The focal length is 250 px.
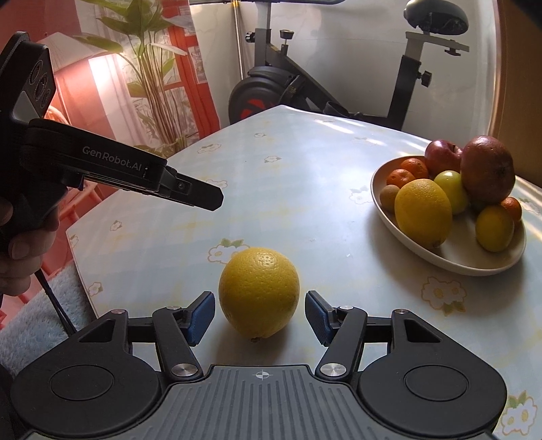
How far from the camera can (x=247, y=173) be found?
1.176 feet

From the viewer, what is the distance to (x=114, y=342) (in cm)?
6.4

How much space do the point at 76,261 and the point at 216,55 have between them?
1.244 m

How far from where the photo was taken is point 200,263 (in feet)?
0.806

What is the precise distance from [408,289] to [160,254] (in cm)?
25.0

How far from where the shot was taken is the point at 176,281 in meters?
0.234

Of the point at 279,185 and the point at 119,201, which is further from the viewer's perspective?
the point at 119,201

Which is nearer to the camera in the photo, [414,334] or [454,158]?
[414,334]

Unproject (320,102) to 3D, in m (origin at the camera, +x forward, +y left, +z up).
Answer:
(0.838, -0.229, 0.506)

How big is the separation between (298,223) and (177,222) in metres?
0.147

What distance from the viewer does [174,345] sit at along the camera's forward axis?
69mm

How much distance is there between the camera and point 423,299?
173mm

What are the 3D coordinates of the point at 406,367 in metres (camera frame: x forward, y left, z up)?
(0.053, -0.039, -0.035)

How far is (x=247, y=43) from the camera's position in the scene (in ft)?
3.574

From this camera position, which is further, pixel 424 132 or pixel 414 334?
pixel 424 132

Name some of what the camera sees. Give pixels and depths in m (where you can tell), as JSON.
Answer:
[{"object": "potted plant", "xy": [152, 67], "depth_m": 0.607}, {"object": "large yellow citrus fruit", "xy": [259, 292], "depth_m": 0.128}, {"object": "cream oval bowl", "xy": [474, 264]}]

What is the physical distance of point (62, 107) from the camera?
0.451 metres

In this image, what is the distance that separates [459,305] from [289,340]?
0.149 meters
